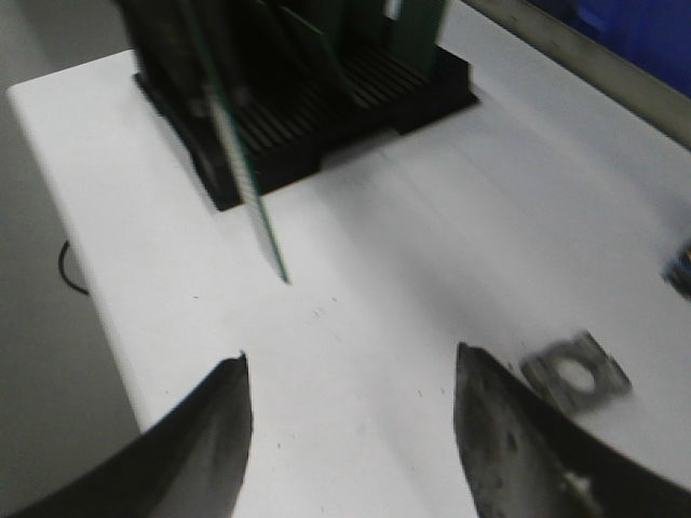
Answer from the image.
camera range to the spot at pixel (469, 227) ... 41.5 cm
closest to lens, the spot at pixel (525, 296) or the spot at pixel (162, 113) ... the spot at pixel (525, 296)
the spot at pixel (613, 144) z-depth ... 47.8 cm
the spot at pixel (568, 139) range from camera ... 48.2 cm
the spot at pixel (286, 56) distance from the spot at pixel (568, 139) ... 26.9 cm
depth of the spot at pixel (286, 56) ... 50.0 cm
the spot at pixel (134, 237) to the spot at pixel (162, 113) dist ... 14.1 cm
